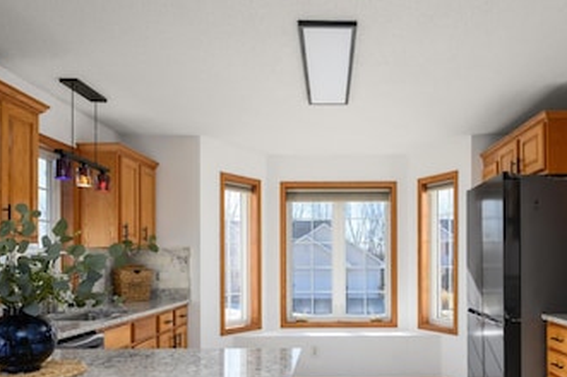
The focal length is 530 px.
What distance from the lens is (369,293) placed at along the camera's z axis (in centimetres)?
540

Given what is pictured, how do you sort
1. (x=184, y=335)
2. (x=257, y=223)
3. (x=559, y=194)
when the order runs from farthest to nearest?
(x=257, y=223), (x=184, y=335), (x=559, y=194)

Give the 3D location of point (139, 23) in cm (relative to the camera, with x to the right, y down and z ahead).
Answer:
(-66, -76, 271)

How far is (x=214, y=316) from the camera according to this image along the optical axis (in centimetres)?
485

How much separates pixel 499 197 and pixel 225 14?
6.76 feet

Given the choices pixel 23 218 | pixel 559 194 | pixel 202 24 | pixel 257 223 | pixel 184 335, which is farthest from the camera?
pixel 257 223

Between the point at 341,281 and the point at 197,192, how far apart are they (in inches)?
68.9

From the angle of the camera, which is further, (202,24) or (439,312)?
(439,312)

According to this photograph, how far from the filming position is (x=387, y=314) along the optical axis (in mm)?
5320

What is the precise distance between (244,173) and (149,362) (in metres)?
3.63

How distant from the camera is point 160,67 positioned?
3290 mm

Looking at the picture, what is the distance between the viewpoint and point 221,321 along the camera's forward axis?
16.2 feet

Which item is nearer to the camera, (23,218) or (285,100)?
(23,218)

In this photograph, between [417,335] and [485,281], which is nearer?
[485,281]

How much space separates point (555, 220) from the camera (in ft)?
10.6

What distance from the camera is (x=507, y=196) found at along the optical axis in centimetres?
334

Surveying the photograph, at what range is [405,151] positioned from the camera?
17.3ft

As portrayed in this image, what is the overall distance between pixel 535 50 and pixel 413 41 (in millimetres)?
692

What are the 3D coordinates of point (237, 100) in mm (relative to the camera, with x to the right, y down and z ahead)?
(-303, -592, 3846)

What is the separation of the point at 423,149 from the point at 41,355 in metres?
4.22

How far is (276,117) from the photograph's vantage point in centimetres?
423

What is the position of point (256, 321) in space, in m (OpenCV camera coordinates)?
(-0.26, 1.34, 5.26)

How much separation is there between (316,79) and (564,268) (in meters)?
1.96
